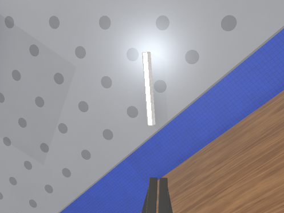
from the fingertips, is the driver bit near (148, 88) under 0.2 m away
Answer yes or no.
Yes
